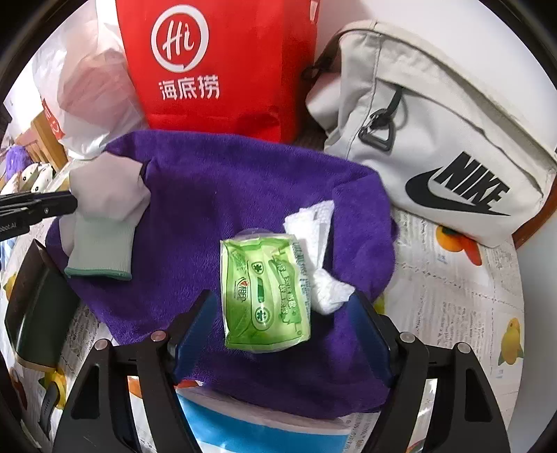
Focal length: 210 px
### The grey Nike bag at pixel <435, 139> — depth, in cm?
I'd say 13.6 cm.

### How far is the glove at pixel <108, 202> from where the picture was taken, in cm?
Roughly 15.3 cm from the viewpoint.

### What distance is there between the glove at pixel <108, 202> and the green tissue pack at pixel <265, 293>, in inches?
It comes to 6.8 in.

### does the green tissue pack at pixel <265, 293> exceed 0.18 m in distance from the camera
Nope

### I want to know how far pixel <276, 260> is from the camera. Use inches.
I'd say 5.3 in.

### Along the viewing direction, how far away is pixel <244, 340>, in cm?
It's about 11.3 cm away.

